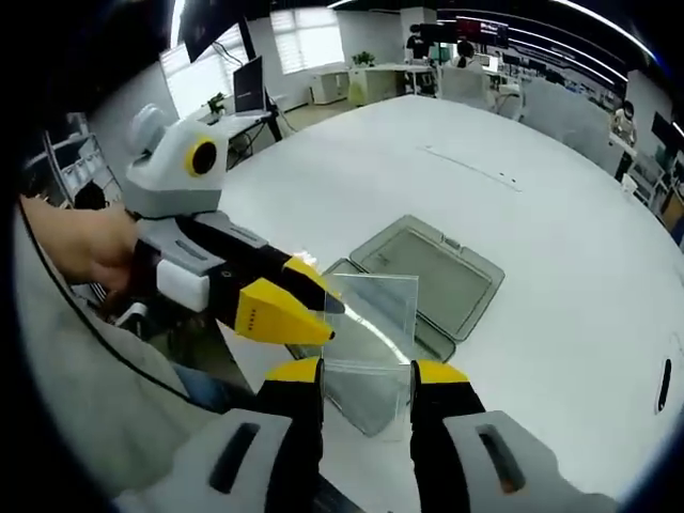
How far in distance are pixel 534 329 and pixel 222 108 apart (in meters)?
2.96

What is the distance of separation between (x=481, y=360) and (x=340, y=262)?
0.664ft

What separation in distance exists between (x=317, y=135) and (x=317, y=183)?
12.95 inches

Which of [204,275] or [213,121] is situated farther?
[213,121]

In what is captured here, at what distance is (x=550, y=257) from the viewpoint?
0.894 ft

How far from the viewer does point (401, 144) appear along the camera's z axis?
54.0 centimetres

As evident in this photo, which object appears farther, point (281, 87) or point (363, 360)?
point (281, 87)

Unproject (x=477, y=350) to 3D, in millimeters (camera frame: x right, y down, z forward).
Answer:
(134, 103, 219)

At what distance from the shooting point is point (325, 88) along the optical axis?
342.8cm

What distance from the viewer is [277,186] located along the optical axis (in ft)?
1.59

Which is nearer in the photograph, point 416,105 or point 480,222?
point 480,222

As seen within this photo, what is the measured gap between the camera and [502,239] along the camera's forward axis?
0.31m

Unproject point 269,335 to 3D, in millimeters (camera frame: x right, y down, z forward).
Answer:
(-44, 36, 99)

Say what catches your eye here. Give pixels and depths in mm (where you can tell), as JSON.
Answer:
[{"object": "dual guide fixture", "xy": [433, 273], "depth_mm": 279}, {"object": "white table", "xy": [556, 267]}]

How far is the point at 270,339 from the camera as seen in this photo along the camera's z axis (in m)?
0.10

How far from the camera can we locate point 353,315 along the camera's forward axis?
0.13m

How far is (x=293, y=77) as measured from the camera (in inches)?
124.87

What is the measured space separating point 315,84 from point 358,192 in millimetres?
4597
